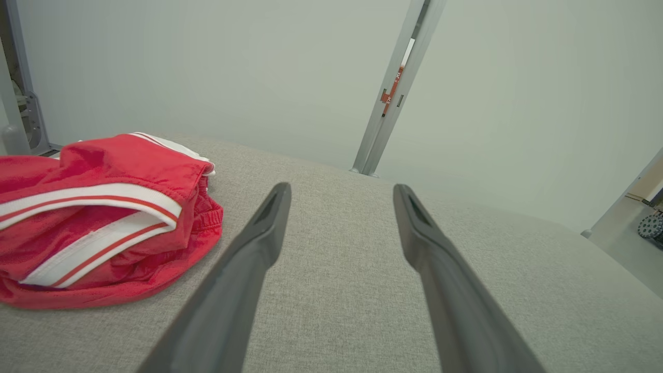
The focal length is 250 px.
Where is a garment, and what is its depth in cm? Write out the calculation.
Location: (104, 217)
Edge pixels: (95, 139), (118, 303)
Apparent span = sqrt((118 - 95)^2 + (303 - 139)^2) = 166 px
Real span ≈ 12.8 cm
Depth = focal length * real span / apparent span = 250 * 12.8 / 166 = 19.3 cm
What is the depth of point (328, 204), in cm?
37.3
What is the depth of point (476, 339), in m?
0.05
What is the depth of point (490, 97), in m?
0.73
